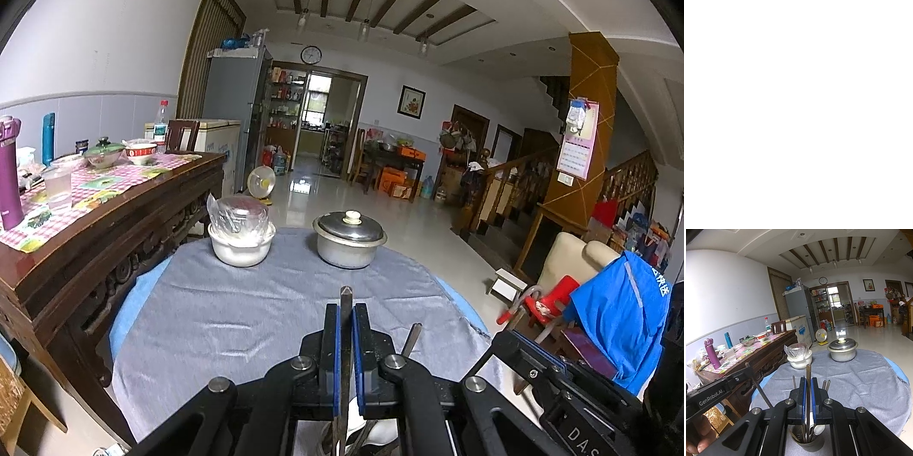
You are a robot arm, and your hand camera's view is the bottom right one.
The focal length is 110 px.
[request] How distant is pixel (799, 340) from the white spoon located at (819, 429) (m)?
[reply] 2.11 meters
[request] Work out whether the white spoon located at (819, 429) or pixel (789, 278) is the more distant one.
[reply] pixel (789, 278)
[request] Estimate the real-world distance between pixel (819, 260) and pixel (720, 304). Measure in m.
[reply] 3.52 meters
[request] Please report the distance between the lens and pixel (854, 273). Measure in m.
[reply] 3.54 meters
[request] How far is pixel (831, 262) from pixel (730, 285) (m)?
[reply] 3.67 meters
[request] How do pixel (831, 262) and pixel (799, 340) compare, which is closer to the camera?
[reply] pixel (799, 340)
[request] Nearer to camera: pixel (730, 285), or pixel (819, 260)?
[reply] pixel (730, 285)
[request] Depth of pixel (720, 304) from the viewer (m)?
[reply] 1.28 meters
